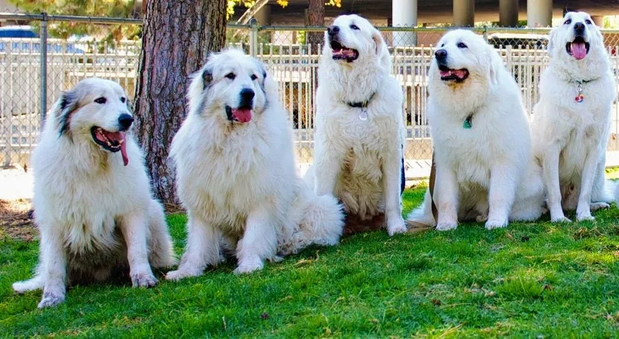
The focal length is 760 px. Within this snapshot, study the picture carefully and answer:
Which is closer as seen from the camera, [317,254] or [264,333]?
[264,333]

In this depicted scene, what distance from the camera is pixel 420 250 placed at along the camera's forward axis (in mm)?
5344

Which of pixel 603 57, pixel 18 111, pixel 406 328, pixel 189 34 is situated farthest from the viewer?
pixel 18 111

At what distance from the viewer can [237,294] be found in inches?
175

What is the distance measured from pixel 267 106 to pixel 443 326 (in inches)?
91.0

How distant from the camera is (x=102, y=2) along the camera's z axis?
53.2 ft

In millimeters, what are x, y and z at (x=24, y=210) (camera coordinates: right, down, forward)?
(-3269, 470, 8773)

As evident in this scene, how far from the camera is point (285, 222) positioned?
18.5 ft

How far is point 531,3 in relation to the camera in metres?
26.9

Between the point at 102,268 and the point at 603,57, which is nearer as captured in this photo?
the point at 102,268

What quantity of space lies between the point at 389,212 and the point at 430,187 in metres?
0.56

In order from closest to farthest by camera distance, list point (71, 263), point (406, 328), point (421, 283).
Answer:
1. point (406, 328)
2. point (421, 283)
3. point (71, 263)

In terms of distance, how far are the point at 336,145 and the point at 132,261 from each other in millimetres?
1976

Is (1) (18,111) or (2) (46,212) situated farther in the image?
(1) (18,111)

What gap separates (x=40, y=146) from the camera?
4996 mm

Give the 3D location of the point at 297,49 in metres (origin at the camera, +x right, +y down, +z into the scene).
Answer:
(-0.18, -1.92, 12.21)

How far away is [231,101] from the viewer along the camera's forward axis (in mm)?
5105

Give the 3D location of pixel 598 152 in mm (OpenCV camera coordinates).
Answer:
(2428, -144, 6418)

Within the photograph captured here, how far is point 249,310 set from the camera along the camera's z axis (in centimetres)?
409

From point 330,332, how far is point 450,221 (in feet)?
9.40

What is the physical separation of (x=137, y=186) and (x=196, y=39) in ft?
9.91

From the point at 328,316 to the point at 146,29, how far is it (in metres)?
4.82

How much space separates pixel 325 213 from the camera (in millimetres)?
5922
